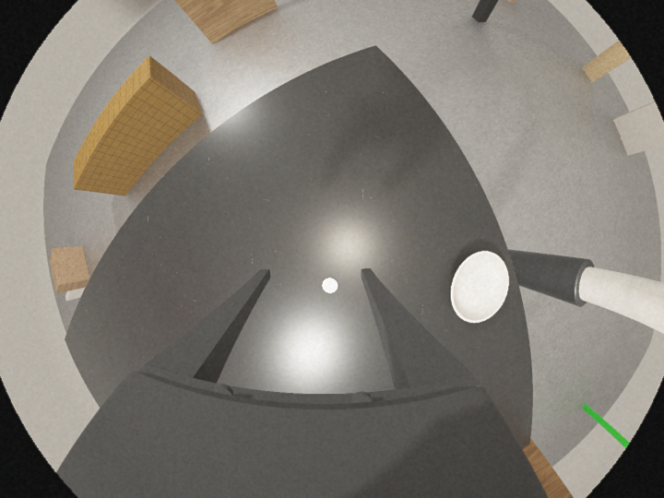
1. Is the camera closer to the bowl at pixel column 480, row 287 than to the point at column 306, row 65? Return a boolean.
true
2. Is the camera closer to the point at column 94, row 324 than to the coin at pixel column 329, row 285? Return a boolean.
false
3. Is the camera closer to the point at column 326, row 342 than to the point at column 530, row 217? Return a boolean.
true
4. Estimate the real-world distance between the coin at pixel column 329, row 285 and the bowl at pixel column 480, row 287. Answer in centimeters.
20.1 cm
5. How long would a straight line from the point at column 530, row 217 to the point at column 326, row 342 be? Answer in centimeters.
121.6 cm
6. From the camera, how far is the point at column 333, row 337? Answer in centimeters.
27.4 cm
